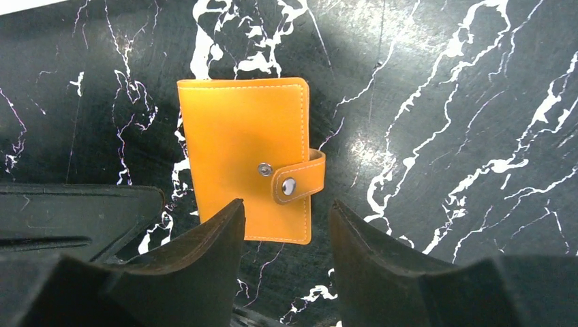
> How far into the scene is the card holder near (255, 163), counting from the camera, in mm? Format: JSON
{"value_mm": 175}
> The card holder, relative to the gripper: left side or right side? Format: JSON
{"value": "left"}
